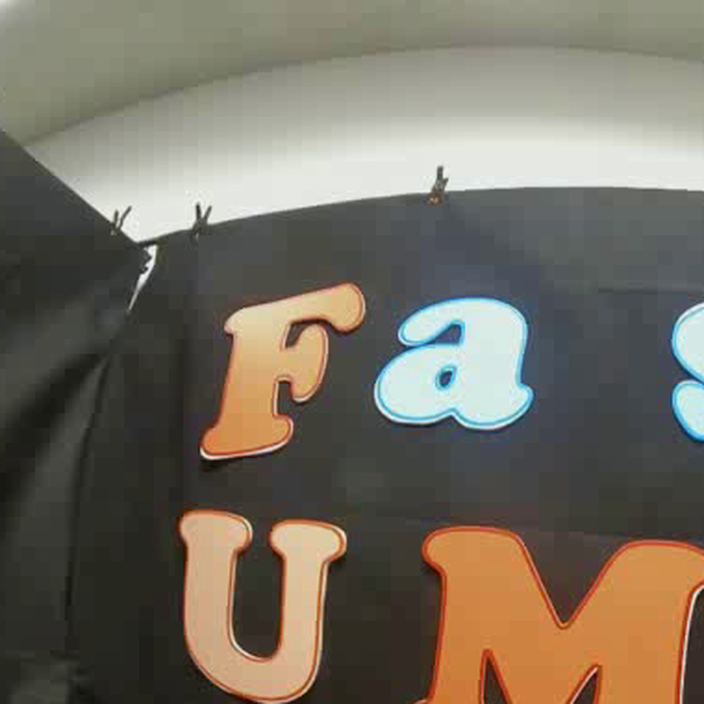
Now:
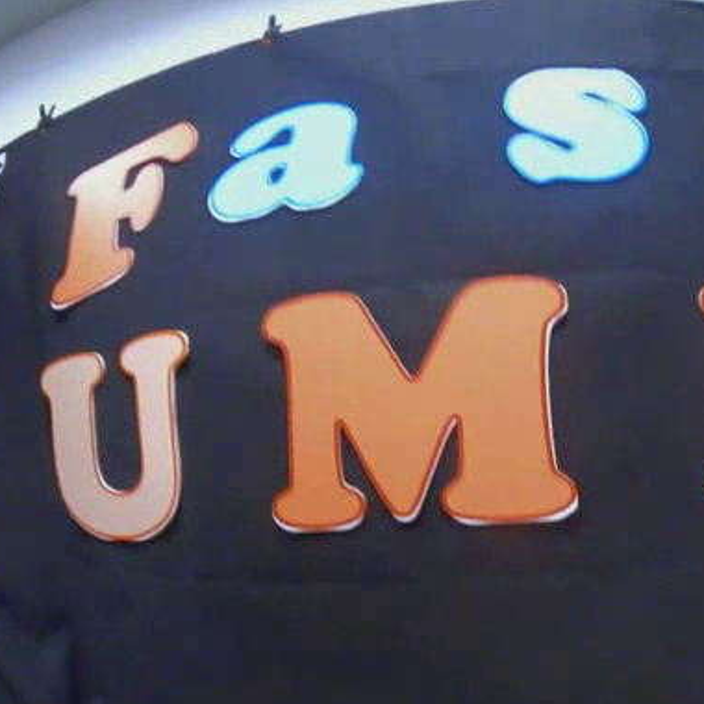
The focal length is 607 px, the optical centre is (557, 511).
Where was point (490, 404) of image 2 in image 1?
[629, 658]
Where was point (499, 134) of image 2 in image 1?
[667, 378]
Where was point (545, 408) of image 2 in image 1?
[679, 667]
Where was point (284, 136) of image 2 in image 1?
[454, 332]
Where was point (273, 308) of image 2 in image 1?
[435, 531]
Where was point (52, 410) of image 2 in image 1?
[189, 556]
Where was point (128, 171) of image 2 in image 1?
[291, 325]
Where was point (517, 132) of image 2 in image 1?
[684, 378]
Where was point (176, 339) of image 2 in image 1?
[333, 535]
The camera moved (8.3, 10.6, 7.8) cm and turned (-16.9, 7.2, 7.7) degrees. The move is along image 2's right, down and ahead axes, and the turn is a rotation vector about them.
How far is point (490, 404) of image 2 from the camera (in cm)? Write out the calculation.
Match in image 1: (629, 658)
Lens distortion: too large to triangulate
Depth ≈ 67.5 cm
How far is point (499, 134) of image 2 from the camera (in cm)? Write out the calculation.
Match in image 1: (667, 378)
Lens distortion: too large to triangulate
Depth ≈ 63.2 cm
